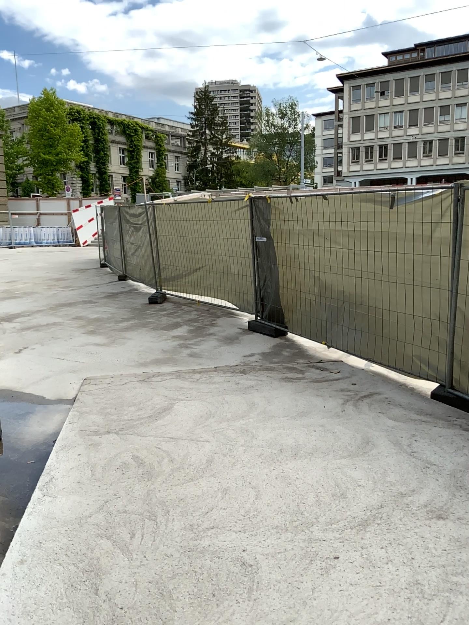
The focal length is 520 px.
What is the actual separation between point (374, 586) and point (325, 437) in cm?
166

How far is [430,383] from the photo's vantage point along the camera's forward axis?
197 inches

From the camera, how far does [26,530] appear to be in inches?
105

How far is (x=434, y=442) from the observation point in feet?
12.0

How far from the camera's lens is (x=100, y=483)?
125 inches

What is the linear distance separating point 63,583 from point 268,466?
4.84 ft

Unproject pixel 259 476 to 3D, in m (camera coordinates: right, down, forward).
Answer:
(0.14, 1.02, 3.21)

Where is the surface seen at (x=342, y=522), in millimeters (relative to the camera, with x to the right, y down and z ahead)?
(546, 1086, 2668)

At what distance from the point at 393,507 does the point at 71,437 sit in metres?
2.40

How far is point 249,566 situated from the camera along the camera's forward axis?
2322 millimetres

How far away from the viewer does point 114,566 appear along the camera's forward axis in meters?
2.34

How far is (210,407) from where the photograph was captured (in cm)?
455

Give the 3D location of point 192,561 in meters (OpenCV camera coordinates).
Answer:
(-0.19, 1.14, 2.36)

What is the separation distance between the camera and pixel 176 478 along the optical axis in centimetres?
320

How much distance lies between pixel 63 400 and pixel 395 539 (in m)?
3.31

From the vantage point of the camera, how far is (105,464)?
3.45 meters
